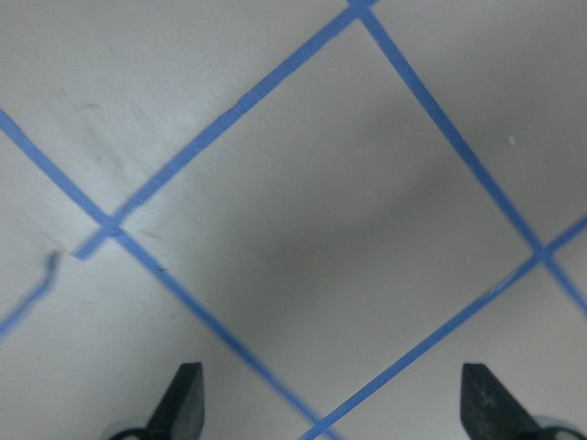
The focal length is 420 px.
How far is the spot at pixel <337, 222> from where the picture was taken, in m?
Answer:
Maybe 0.355m.
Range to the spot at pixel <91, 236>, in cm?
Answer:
I'd say 35.6cm.
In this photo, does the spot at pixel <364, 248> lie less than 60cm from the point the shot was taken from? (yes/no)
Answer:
yes
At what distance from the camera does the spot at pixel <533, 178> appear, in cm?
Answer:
Roughly 34.7cm.
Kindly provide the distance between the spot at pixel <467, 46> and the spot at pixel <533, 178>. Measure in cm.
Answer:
12.0cm or so.
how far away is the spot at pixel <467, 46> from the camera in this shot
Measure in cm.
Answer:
32.3cm or so.
